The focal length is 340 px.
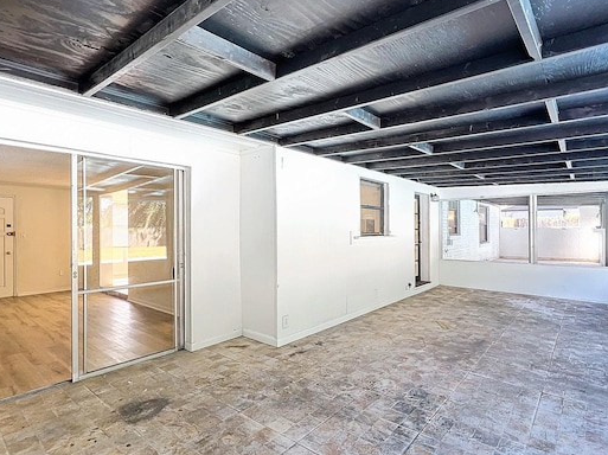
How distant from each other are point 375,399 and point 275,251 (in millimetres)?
2026

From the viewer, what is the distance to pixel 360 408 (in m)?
2.63

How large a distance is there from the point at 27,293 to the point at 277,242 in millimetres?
6931

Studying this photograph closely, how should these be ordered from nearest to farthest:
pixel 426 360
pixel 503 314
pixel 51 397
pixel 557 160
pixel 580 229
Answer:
pixel 51 397
pixel 426 360
pixel 557 160
pixel 503 314
pixel 580 229

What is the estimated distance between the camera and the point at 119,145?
3522 millimetres

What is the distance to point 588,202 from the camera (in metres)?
7.21

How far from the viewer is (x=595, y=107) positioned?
8.80 feet

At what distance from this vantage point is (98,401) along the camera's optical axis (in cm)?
290

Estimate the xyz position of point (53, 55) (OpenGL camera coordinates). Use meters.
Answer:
(-1.54, 1.07, -2.25)

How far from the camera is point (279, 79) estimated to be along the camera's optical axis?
228cm

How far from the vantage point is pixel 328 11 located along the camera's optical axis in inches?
67.7

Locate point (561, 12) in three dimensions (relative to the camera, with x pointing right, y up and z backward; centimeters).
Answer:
(126, 105, -160)

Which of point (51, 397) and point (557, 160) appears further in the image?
point (557, 160)

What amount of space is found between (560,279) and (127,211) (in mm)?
7836

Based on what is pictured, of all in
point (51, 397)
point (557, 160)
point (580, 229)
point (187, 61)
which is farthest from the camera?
point (580, 229)

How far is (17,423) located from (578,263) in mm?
9636

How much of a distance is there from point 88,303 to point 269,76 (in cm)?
311

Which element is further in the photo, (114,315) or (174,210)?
(114,315)

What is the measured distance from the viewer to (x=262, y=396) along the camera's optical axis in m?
2.88

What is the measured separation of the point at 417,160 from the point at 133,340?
462cm

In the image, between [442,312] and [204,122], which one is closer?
[204,122]

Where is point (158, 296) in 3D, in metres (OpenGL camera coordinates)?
(-2.18, -1.06, -5.26)

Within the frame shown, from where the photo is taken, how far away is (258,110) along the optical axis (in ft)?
10.5
